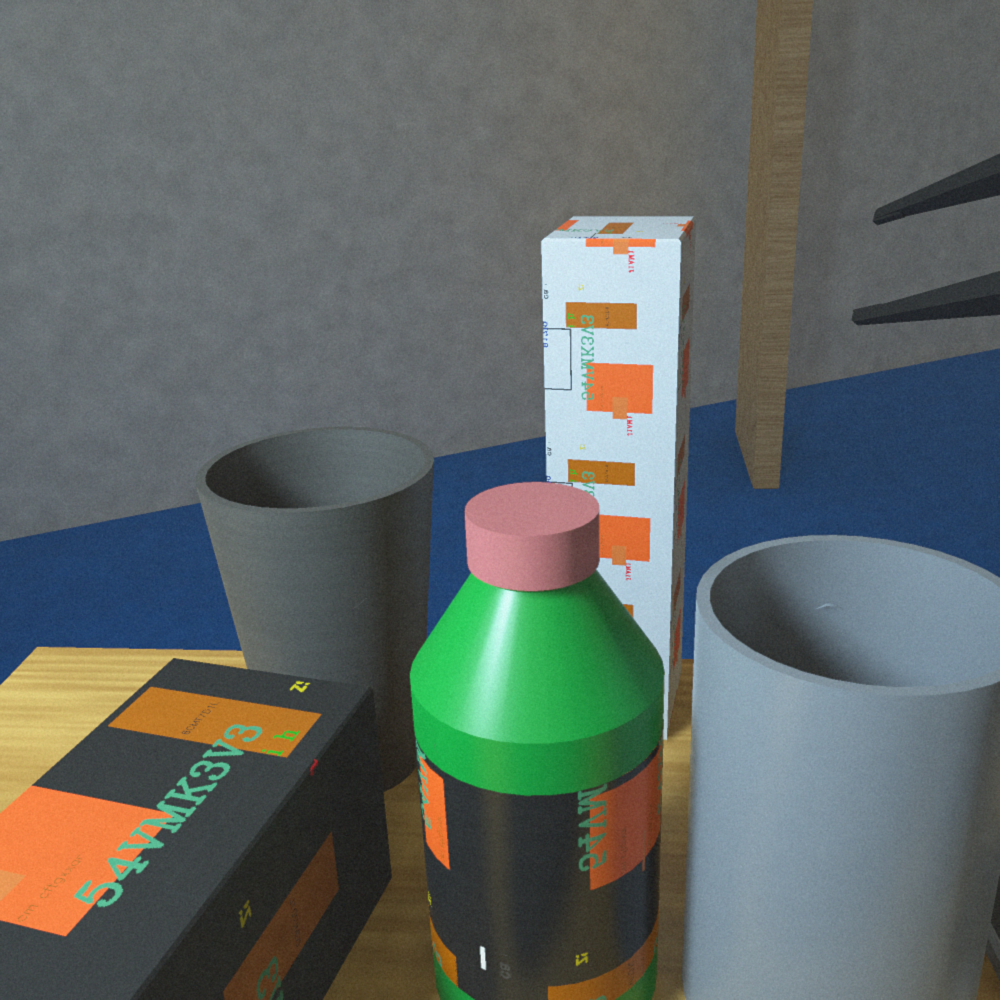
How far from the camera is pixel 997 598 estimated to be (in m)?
0.241

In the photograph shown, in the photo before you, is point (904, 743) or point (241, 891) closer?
point (904, 743)

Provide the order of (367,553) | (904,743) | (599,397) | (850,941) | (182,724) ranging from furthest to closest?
(599,397), (367,553), (182,724), (850,941), (904,743)

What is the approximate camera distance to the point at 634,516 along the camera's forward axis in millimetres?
349

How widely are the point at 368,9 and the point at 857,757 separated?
8.931ft

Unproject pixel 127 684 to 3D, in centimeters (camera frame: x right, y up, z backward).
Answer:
(-15.0, -7.5, -42.9)

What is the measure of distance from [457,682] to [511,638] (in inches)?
0.64

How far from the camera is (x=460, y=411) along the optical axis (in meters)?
3.078

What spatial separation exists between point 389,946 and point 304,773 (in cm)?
7.1

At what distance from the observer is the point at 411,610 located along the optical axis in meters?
0.338

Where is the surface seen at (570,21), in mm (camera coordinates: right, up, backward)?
(187, 1271, -2818)

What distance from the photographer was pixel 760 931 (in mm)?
237

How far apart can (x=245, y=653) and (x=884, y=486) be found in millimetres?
2658

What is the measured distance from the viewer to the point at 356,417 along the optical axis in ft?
9.675

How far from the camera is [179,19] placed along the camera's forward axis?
2.431 metres

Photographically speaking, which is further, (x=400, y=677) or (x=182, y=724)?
(x=400, y=677)

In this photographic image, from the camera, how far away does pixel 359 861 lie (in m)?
0.296
